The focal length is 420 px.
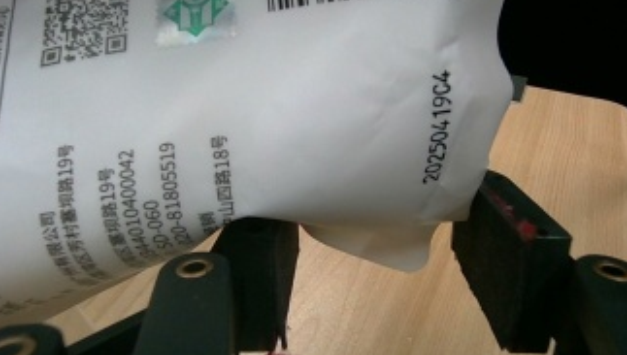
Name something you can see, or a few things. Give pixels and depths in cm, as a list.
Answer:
- pouch (216, 88): 6.6 cm

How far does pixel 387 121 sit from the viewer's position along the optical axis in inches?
2.47

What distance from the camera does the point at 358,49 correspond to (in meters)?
0.062

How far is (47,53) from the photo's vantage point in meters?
0.069

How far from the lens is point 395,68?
0.061 meters

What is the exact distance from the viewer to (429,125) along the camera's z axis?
6.4 cm

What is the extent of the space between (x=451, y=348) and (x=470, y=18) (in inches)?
5.84

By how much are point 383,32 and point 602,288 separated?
49 mm

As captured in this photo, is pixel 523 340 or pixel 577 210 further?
pixel 577 210

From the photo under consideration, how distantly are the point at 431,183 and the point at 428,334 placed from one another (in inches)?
5.11

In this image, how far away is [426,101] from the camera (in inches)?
2.46

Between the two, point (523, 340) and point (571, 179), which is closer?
point (523, 340)

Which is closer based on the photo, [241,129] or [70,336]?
[241,129]

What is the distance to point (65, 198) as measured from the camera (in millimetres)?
67

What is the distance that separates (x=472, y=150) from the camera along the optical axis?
2.74 inches

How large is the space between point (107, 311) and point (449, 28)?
0.194m

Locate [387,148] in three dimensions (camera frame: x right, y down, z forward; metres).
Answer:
(0.011, -0.004, 0.064)

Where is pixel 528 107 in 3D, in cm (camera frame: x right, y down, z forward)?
(17.1, -5.6, 32.4)
